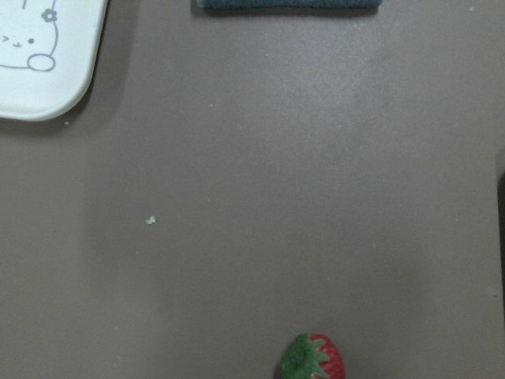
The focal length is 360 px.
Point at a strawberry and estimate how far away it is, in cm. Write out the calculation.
Location: (311, 357)
Opposite edges: (283, 356), (339, 356)
Apparent size = 339 - 283 = 56 px
Actual size ≈ 2.9 cm
Depth = focal length * actual size / apparent size = 360 * 2.9 / 56 = 18.6 cm
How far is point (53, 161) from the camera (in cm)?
22.9
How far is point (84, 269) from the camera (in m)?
0.218
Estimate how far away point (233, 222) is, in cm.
22.1
